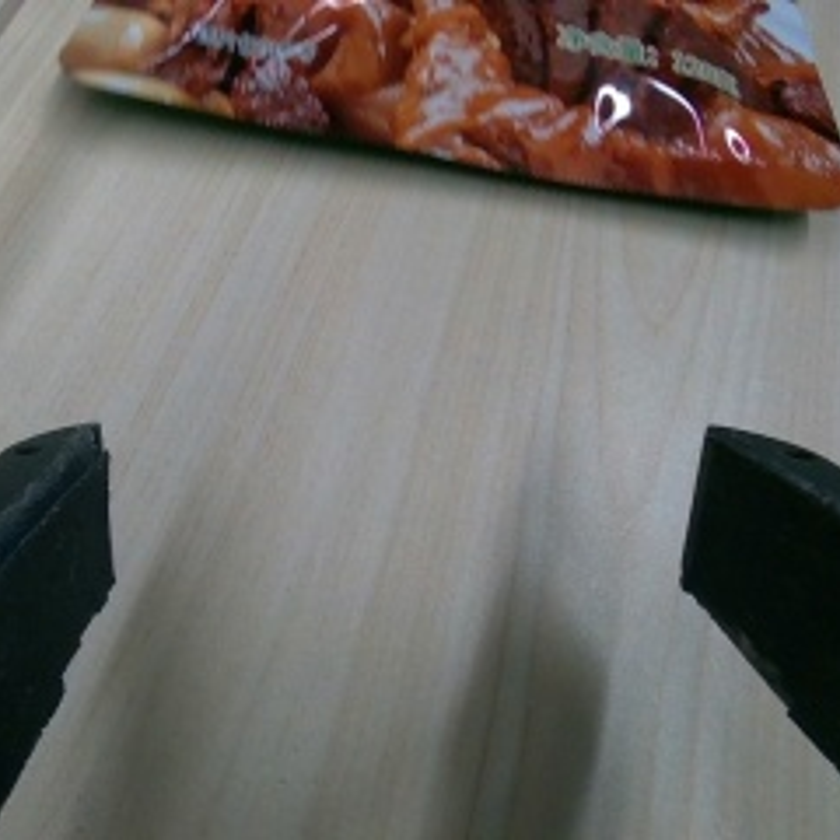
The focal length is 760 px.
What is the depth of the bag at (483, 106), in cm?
16.6
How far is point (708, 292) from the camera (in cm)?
15.1
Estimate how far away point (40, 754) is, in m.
0.10
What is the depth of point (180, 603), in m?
0.11
